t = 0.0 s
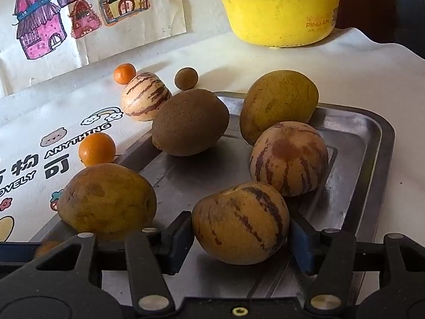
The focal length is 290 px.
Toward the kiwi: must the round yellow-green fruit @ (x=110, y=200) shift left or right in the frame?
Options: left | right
right
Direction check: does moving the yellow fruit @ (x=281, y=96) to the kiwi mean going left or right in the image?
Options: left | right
left
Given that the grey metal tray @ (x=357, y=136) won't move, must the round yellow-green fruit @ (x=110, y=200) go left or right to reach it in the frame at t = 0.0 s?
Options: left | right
right
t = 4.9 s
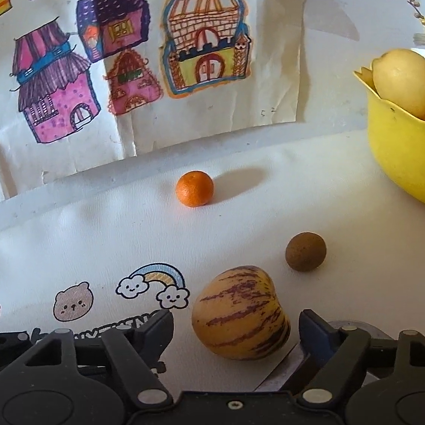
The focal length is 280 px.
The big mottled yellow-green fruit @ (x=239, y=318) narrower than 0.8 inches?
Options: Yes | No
No
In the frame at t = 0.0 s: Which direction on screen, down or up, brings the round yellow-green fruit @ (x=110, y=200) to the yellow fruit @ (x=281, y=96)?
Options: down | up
up
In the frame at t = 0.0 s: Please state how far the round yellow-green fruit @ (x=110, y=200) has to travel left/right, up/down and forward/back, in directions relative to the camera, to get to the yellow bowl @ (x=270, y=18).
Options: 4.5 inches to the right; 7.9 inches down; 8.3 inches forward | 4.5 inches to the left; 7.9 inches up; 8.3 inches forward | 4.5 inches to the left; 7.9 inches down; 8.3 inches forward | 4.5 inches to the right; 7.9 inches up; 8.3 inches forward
4.5 inches to the right; 7.9 inches up; 8.3 inches forward
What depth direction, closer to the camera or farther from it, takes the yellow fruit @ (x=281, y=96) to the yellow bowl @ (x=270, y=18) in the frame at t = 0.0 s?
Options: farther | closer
farther
